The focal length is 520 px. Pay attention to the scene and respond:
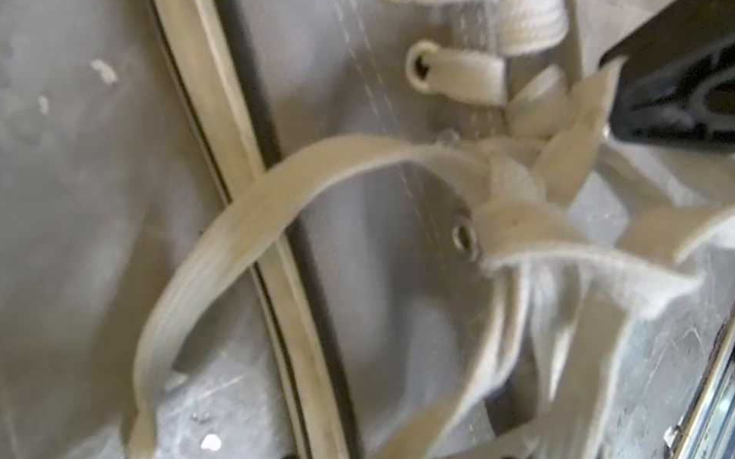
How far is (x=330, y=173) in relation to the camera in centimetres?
8.4

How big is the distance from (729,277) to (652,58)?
0.270m

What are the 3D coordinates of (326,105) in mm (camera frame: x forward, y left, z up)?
(93, 7, 21)

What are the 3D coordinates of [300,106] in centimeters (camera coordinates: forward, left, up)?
(9.0, 1.1, 2.1)

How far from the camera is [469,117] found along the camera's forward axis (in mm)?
92

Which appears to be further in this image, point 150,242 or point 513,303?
point 150,242

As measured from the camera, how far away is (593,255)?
70 mm

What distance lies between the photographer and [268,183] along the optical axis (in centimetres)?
9.1

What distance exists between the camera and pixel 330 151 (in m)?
0.086

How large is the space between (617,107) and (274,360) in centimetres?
9.1

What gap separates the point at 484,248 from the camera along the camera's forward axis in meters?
0.073

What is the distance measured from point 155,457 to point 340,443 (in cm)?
3.9

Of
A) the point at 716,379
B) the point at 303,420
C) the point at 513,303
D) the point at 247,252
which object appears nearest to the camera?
the point at 513,303

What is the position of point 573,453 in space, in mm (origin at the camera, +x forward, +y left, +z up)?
(89, -35, -35)

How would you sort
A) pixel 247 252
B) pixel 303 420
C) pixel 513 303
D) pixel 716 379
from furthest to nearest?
pixel 716 379
pixel 303 420
pixel 247 252
pixel 513 303

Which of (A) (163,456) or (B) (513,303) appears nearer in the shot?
(B) (513,303)

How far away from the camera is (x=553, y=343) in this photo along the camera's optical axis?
0.087m

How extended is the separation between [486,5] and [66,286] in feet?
0.293

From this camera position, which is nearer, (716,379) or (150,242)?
(150,242)

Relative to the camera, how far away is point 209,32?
0.084 m

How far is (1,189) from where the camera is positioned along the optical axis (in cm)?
9.1

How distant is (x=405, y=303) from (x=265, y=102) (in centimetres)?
4.8

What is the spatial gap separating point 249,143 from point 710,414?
0.325 m
